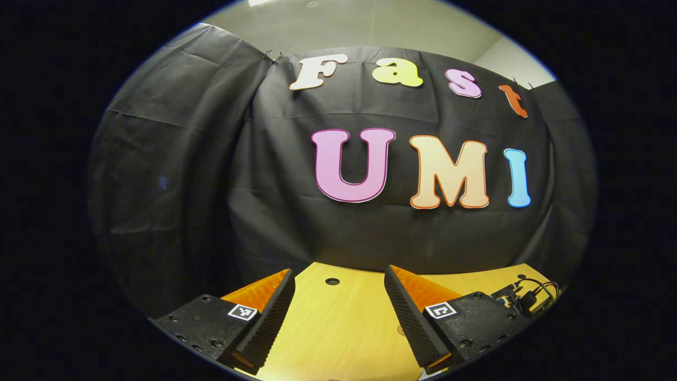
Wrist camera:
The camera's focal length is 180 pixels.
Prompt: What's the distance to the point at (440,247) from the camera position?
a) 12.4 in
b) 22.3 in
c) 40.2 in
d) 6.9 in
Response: b

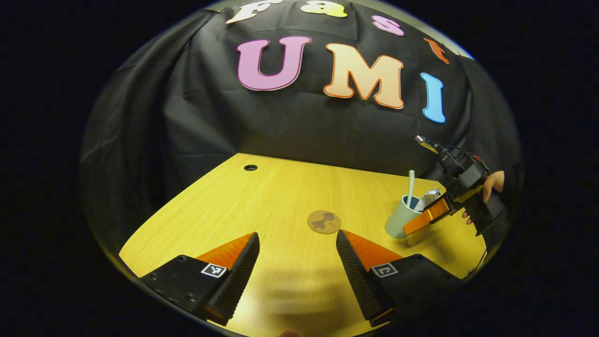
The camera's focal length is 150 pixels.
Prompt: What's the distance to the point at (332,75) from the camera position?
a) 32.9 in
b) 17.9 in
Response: b

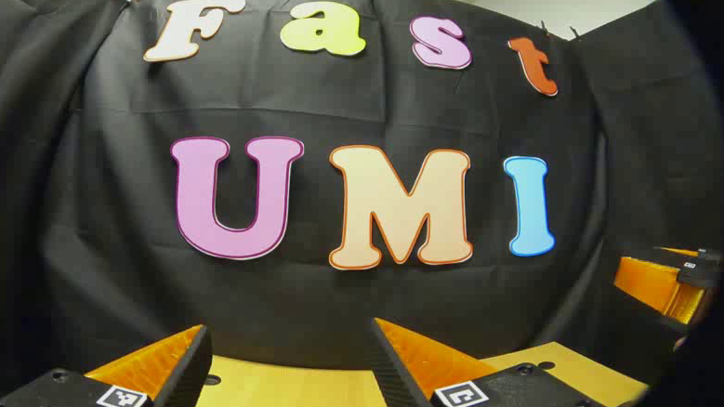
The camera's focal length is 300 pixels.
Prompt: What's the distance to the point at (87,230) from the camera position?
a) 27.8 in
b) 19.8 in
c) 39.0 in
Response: b

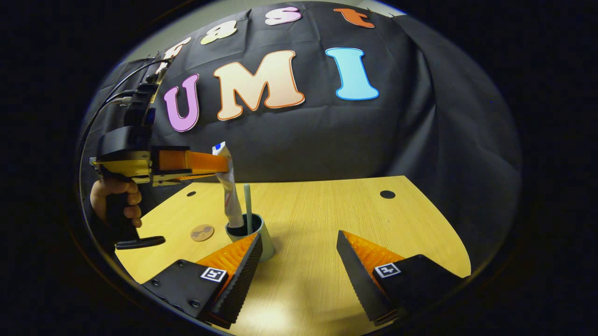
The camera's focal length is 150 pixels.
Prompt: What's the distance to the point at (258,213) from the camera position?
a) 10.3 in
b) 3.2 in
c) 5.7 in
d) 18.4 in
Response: d

